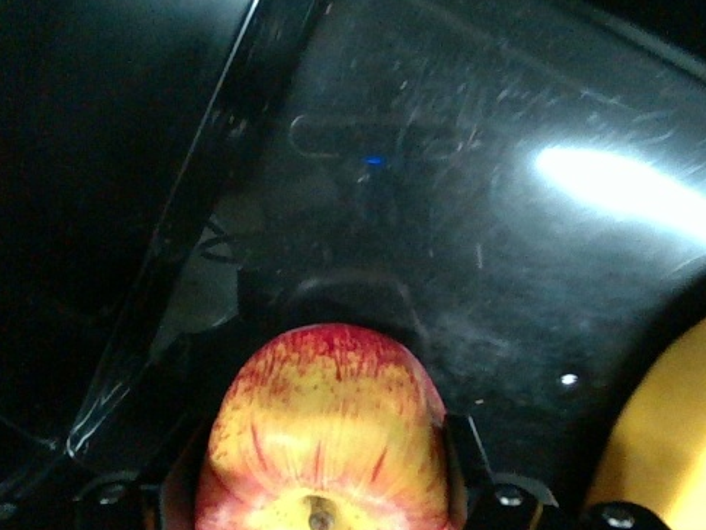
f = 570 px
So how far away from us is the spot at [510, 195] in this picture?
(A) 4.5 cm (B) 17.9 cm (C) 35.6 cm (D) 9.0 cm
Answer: B
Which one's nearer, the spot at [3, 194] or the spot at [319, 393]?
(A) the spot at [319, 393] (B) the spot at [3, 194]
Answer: B
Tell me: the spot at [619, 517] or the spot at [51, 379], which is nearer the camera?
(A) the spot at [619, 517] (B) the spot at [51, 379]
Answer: A
